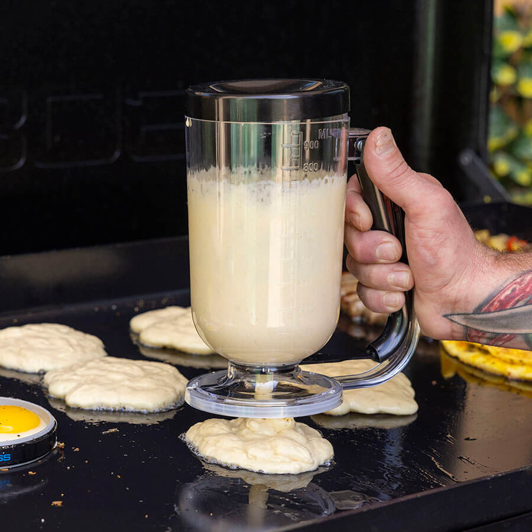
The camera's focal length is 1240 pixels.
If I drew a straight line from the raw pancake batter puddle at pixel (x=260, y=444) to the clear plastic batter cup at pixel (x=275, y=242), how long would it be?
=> approximately 6.2 inches
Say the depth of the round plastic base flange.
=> approximately 31.0 inches
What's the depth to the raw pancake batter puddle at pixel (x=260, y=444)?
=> approximately 32.6 inches
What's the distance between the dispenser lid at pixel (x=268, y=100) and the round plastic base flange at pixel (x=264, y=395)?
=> approximately 7.4 inches
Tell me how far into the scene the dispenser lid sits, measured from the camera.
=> approximately 28.7 inches
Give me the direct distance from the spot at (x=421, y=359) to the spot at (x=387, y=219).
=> approximately 8.9 inches
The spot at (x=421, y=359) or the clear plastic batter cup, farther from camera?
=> the spot at (x=421, y=359)
